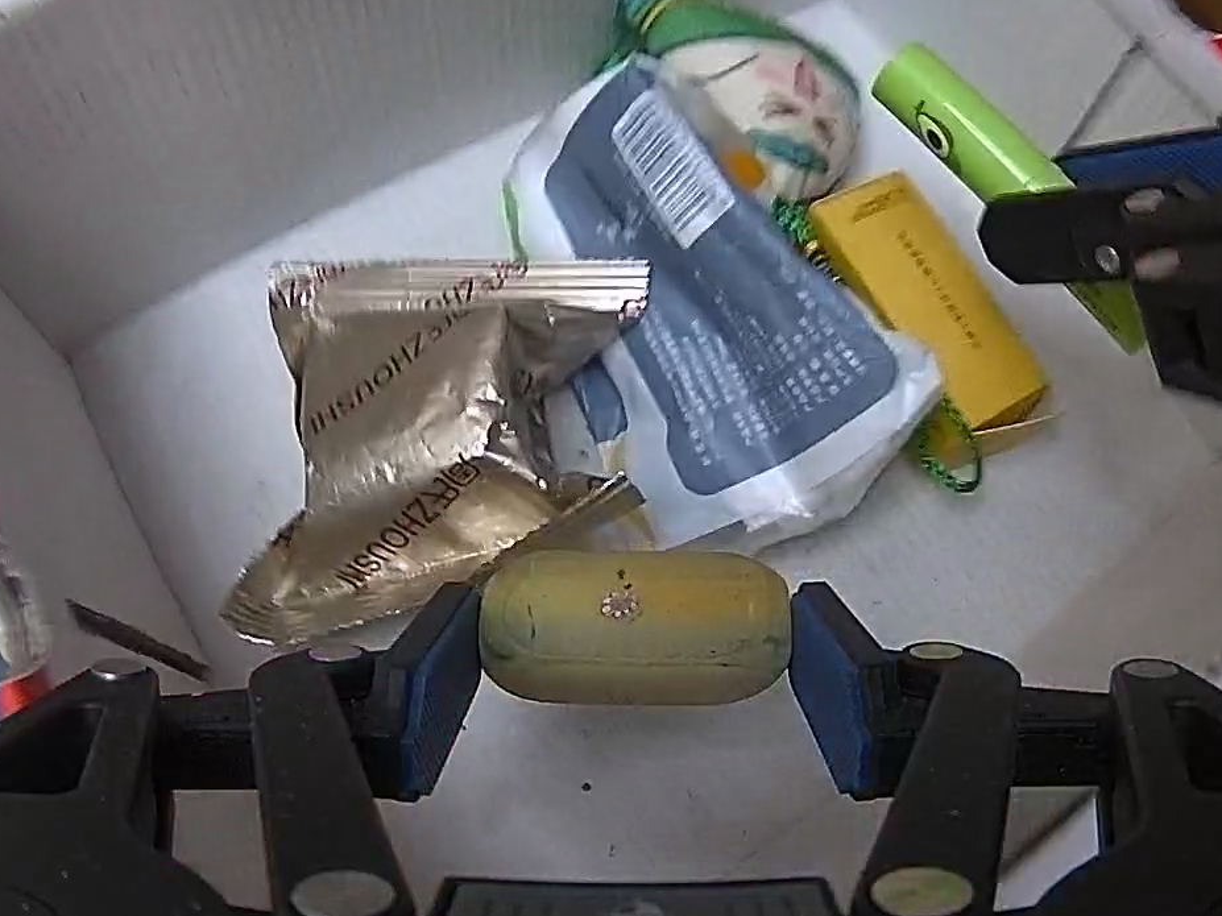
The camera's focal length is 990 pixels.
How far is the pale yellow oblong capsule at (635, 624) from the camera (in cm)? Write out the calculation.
Real size ≈ 2.4 cm
Edge pixels: (635, 554), (635, 704)
Apparent size = 704 - 554 = 150 px
Distance from the camera = focal length * real size / apparent size = 990 * 2.4 / 150 = 15.8 cm
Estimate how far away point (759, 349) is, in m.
0.209
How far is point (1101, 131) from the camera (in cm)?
24.9
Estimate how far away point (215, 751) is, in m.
0.090
